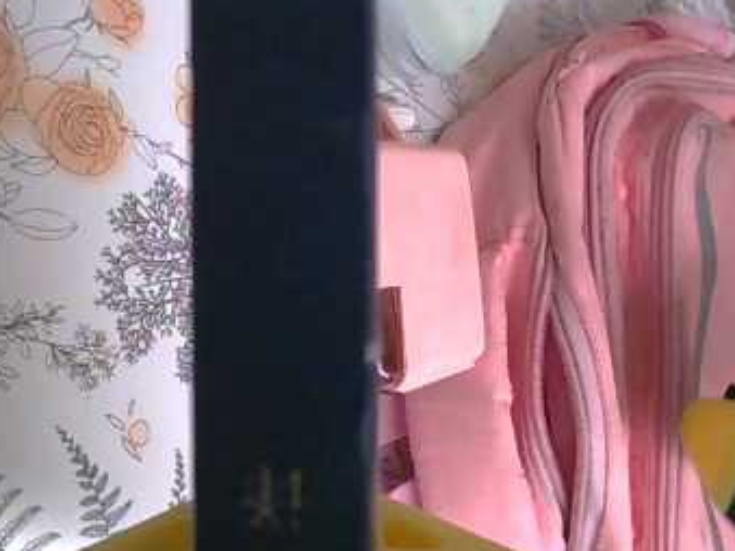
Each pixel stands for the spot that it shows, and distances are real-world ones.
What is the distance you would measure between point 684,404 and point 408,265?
16.6 centimetres

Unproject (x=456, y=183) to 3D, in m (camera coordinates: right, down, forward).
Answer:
(0.029, -0.031, 0.287)

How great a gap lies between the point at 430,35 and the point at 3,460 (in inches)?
8.10

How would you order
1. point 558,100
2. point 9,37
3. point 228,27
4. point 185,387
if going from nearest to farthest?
point 228,27 < point 9,37 < point 185,387 < point 558,100

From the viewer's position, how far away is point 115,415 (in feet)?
0.787

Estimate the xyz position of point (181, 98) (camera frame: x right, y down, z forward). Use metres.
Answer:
(-0.060, -0.057, 0.263)

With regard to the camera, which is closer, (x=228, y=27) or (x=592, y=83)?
(x=228, y=27)

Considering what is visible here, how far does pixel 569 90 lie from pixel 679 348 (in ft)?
0.382

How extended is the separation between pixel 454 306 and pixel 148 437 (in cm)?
10.6

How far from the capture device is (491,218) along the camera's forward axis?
335 mm

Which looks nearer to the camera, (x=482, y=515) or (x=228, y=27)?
(x=228, y=27)

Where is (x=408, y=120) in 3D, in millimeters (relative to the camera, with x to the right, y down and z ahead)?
(17, -66, 358)

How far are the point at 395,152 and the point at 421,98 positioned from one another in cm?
11.6

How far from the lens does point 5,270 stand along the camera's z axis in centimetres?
21.3

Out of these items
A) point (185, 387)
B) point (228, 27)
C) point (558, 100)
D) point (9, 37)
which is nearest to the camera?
point (228, 27)

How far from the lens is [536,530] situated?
1.025 ft

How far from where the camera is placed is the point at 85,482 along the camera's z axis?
0.759 ft

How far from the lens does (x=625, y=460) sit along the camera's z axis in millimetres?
327

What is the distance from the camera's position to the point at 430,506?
31.9cm

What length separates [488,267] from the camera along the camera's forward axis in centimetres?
32.2

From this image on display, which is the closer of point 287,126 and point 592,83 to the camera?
point 287,126

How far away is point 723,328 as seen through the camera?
404mm

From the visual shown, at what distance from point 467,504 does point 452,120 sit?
0.565 ft
